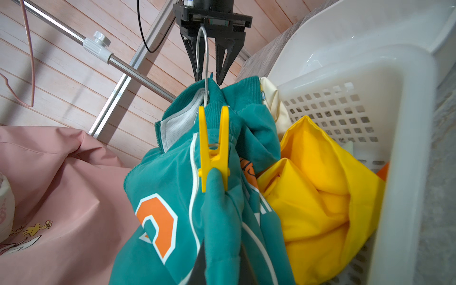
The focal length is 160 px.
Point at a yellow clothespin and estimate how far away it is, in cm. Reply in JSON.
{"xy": [216, 154], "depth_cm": 9.6}
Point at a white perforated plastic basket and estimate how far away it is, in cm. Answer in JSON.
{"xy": [366, 97], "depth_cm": 14.6}
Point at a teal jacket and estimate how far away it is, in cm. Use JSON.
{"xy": [182, 216], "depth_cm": 11.1}
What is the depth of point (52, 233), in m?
0.270
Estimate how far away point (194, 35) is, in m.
0.216
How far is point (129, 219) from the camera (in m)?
0.370
